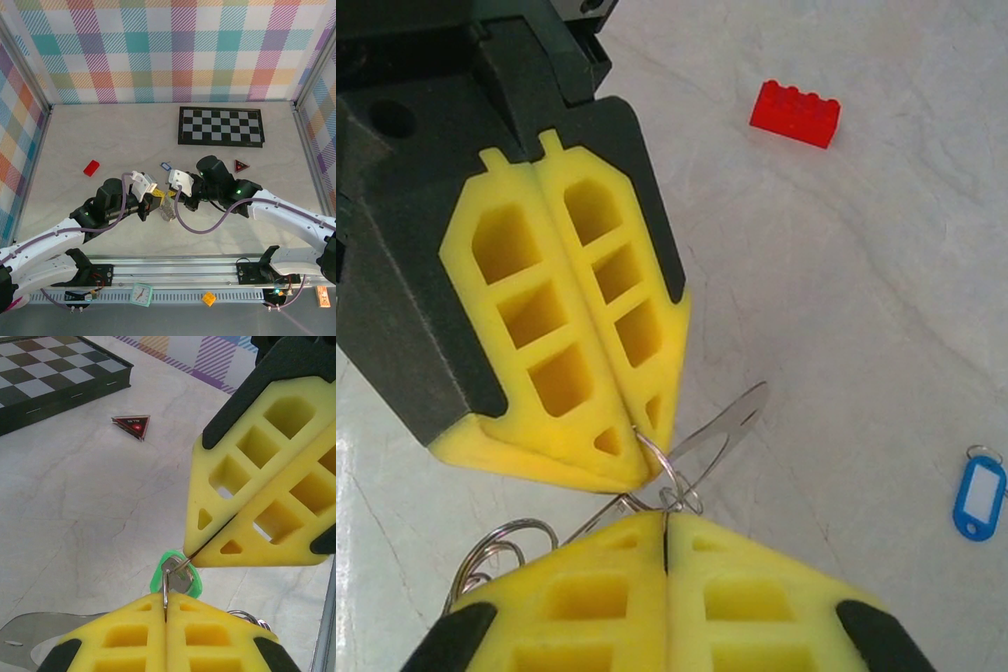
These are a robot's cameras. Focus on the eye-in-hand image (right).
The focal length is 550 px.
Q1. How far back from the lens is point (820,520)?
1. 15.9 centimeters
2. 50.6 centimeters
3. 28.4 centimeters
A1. 3

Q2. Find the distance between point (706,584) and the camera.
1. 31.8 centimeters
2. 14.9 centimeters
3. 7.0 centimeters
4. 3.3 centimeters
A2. 3

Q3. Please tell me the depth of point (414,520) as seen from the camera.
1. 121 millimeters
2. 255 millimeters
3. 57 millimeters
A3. 2

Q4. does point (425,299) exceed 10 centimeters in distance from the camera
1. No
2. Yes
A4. 1

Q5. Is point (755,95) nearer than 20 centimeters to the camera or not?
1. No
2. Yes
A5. 1

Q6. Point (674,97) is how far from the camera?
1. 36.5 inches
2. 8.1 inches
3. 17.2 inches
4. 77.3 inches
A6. 3

